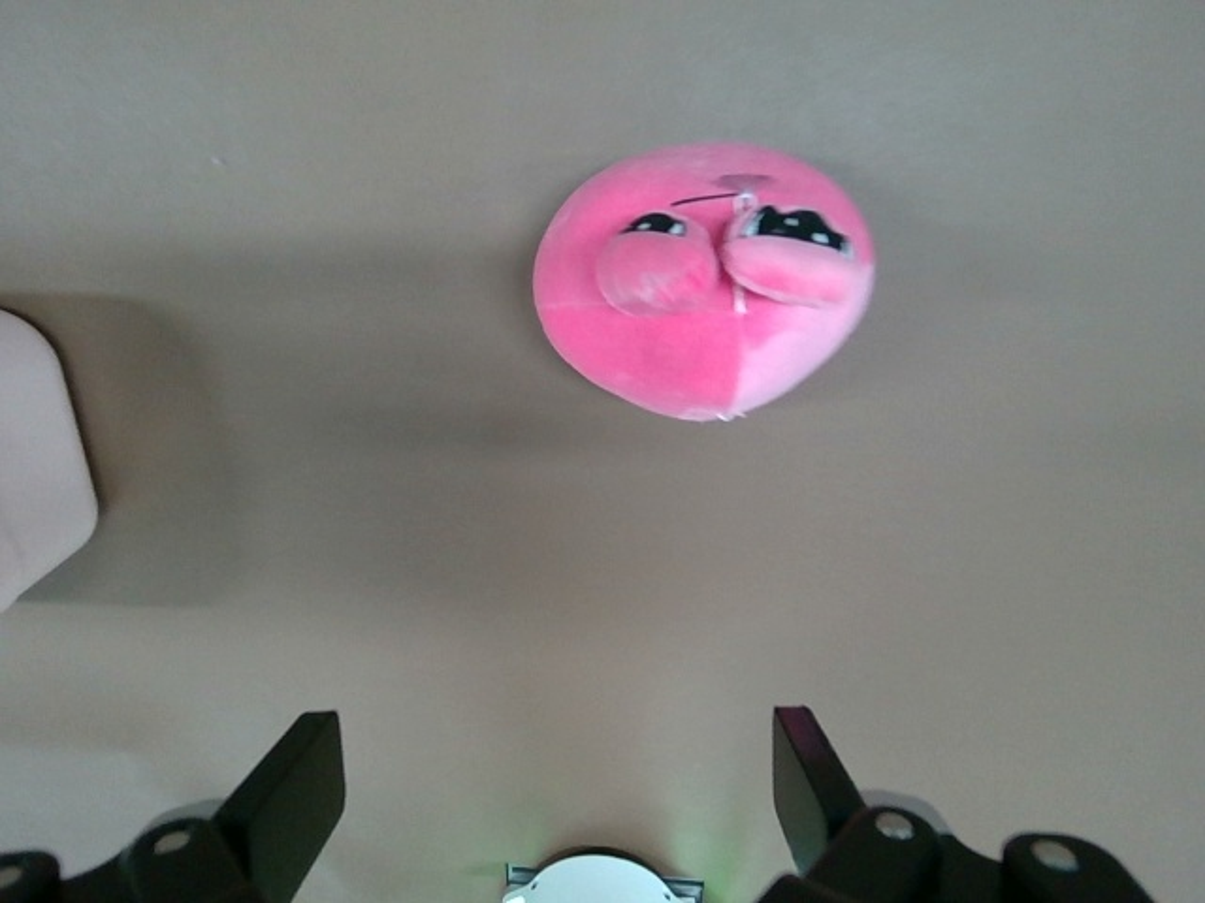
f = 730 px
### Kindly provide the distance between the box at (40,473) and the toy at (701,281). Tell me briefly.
Approximately 47.8 cm.

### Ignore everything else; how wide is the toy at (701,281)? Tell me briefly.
Close to 16.8 cm.

